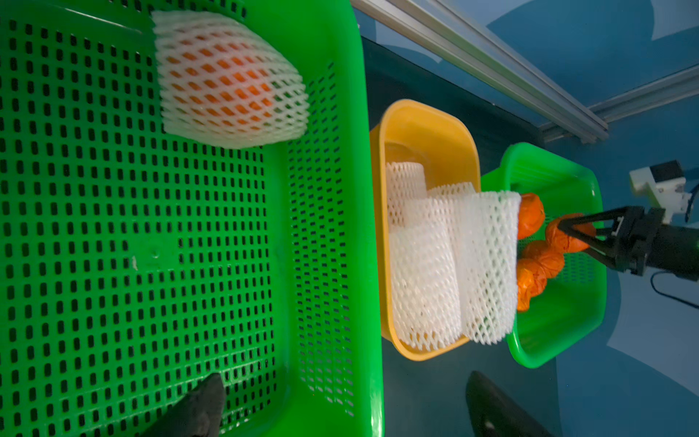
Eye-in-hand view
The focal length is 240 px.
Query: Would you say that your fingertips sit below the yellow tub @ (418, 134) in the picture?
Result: yes
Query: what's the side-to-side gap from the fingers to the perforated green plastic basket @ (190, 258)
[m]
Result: left: 0.125
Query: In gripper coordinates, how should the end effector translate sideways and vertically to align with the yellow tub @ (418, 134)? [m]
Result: right: 0.086 / up: 0.053
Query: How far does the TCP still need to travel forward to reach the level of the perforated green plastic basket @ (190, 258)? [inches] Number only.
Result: 4.1
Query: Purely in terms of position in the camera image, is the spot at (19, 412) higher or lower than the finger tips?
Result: lower
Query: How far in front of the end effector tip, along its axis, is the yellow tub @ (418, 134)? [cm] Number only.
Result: 24.4
